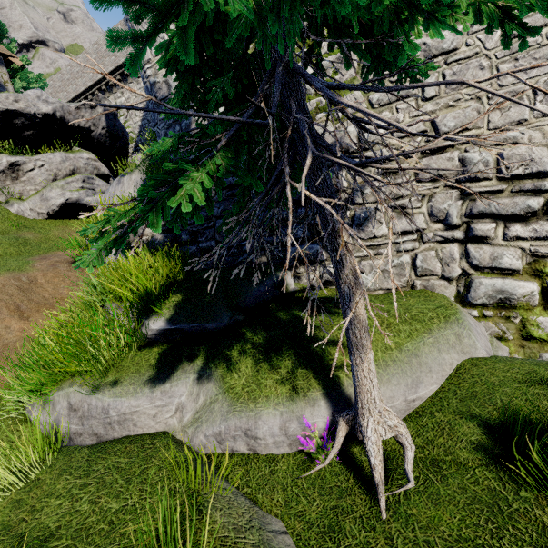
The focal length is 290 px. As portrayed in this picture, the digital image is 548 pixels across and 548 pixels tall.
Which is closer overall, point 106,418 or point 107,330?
point 106,418

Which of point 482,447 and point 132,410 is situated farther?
point 132,410

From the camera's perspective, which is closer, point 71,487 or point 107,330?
point 71,487

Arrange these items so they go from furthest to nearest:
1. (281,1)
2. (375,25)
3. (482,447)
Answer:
(482,447) → (375,25) → (281,1)

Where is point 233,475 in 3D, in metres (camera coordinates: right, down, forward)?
(-0.45, 2.22, 3.14)

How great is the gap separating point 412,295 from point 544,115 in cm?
333

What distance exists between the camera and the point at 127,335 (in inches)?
176

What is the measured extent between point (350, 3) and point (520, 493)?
13.7 ft

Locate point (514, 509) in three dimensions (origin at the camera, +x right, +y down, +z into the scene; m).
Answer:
(1.96, 1.91, 2.35)

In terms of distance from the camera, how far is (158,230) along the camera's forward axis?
177 centimetres

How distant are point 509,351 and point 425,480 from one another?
9.67 ft

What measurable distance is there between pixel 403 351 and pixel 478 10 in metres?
3.36

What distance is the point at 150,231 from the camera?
23.6 feet

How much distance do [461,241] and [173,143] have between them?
4648 millimetres

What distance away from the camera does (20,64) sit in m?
18.5

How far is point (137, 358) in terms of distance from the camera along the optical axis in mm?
4367

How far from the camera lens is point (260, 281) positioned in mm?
5467

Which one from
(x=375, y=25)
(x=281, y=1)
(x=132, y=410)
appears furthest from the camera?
(x=132, y=410)

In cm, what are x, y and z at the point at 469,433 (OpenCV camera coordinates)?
(202, 165, 300)

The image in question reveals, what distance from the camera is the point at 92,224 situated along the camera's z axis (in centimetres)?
233

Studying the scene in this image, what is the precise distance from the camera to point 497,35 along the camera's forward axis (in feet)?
14.9

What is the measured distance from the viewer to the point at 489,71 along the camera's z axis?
4.69 m

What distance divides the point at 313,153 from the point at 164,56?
2234 millimetres
